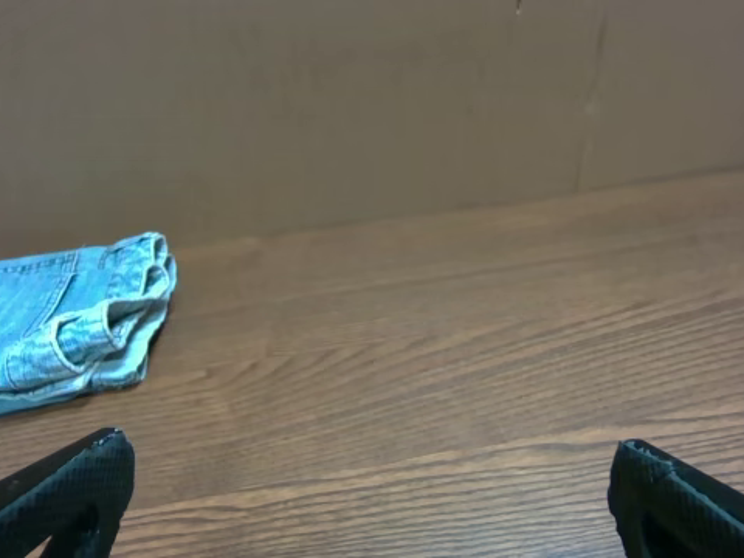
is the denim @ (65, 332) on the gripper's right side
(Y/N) N
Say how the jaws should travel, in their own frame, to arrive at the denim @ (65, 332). left 219 mm; down 117 mm; forward 230 mm
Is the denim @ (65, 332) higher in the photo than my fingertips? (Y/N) Y
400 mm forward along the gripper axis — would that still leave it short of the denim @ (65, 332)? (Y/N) N
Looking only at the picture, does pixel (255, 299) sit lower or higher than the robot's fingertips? higher
